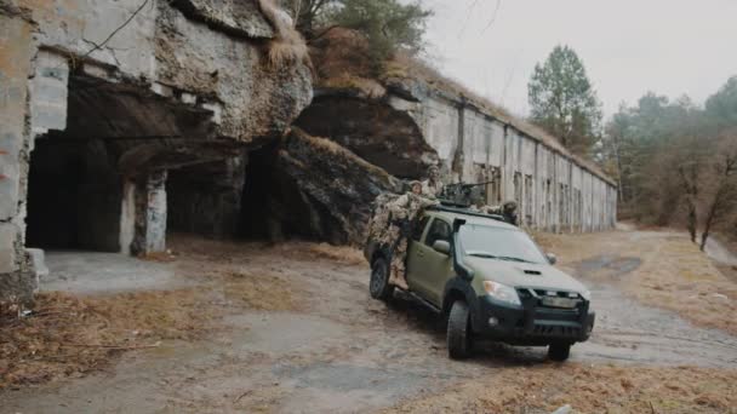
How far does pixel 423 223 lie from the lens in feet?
28.2

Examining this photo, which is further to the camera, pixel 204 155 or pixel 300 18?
pixel 300 18

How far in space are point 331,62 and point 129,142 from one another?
8.34 meters

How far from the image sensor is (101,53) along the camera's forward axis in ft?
25.0

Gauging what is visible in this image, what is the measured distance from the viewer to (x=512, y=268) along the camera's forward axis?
6625mm

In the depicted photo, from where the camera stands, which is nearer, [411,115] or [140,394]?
[140,394]

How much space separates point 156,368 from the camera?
521 cm

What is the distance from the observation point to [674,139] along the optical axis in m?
49.3

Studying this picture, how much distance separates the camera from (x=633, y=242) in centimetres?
2725

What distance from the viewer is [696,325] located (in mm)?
9438

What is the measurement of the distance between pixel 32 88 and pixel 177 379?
4261 mm

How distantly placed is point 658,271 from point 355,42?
476 inches

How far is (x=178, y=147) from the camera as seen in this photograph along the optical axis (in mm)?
10859

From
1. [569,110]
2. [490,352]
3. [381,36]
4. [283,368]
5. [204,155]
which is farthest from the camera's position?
[569,110]

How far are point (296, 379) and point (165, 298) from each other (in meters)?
3.74

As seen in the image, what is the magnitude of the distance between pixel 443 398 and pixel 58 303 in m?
5.13

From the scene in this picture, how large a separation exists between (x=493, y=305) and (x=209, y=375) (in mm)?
3140

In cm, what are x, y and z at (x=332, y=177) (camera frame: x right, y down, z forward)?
(-108, -90, 1576)

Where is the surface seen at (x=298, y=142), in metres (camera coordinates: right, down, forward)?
(-2.13, -1.98, 15.99)

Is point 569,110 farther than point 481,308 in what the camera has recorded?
Yes

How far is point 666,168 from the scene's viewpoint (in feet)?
136

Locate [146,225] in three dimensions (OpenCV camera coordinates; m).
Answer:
(-5.10, 0.43, 11.98)

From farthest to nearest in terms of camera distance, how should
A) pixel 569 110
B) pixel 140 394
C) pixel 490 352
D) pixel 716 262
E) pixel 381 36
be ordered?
pixel 569 110
pixel 716 262
pixel 381 36
pixel 490 352
pixel 140 394
